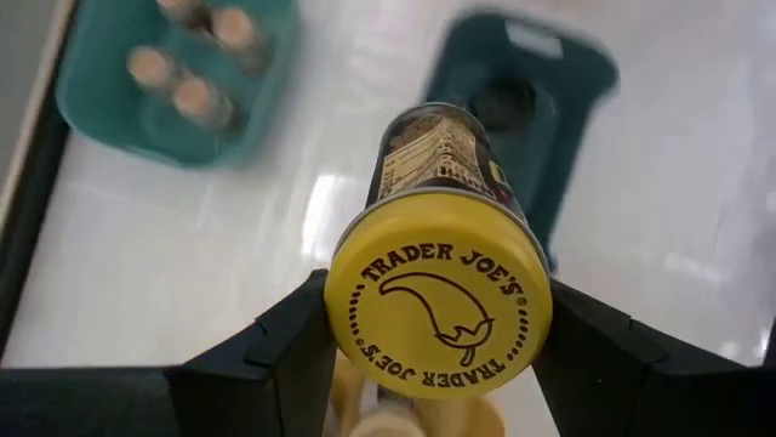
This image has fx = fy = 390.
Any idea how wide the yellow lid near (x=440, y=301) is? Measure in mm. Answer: 45 millimetres.
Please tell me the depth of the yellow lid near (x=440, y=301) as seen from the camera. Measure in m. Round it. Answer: 0.08 metres.
